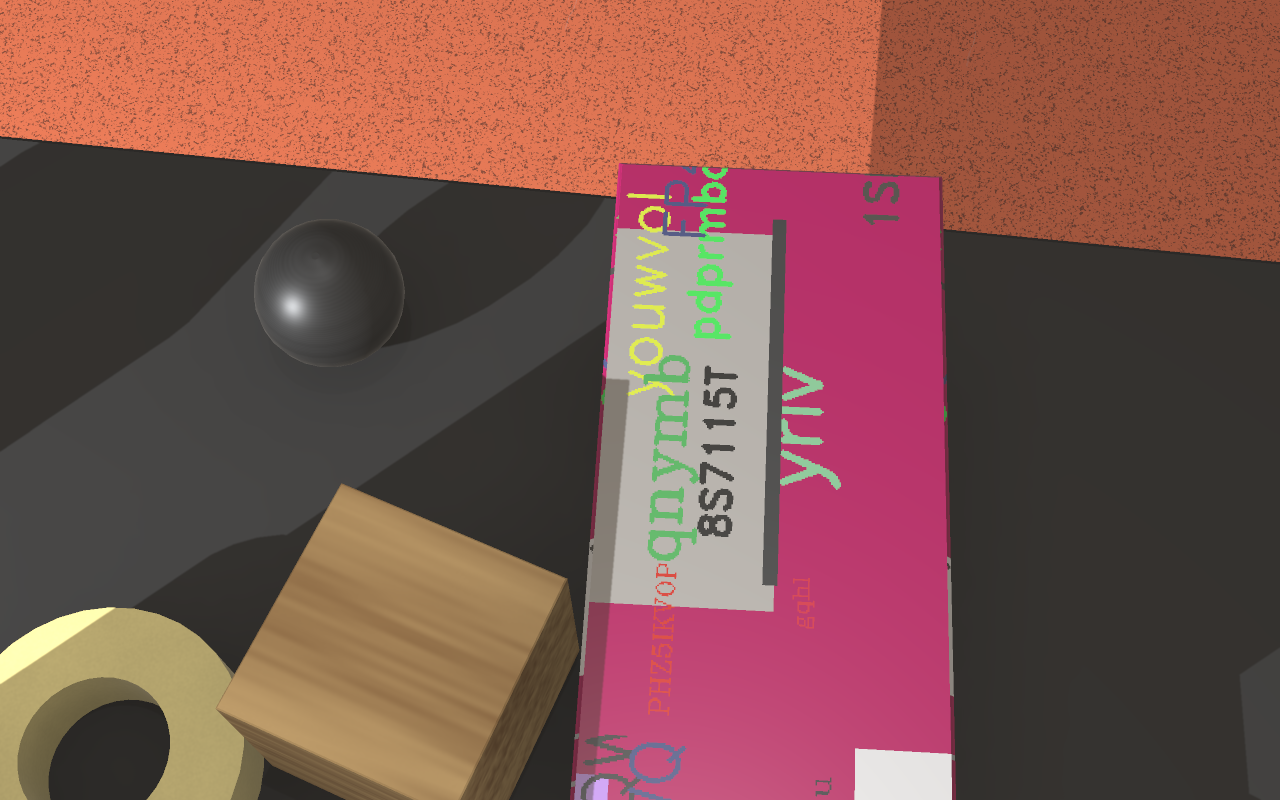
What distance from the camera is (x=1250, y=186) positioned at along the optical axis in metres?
1.372

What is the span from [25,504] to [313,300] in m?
0.087

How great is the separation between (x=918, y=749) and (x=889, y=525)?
1.64 inches

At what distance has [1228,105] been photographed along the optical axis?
1.407m

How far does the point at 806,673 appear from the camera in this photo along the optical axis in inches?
11.39

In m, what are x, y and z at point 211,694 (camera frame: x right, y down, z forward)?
(-0.091, 0.063, 0.346)

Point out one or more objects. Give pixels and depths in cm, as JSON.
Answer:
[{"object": "ball", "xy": [329, 293], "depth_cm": 37.1}]

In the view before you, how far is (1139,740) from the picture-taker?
359mm

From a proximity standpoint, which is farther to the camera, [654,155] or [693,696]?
[654,155]

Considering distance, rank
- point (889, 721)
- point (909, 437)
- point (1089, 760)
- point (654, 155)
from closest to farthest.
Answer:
point (889, 721)
point (909, 437)
point (1089, 760)
point (654, 155)

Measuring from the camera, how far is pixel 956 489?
384 mm

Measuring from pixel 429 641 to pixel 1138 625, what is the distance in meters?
0.163

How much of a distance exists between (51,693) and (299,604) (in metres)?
0.068

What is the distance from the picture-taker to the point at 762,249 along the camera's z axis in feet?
1.070

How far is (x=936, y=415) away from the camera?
1.018 ft

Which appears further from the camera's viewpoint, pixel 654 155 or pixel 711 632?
pixel 654 155

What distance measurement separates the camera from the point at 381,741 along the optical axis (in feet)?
1.015

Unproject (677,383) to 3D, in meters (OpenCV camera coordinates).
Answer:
(0.007, -0.003, 0.314)
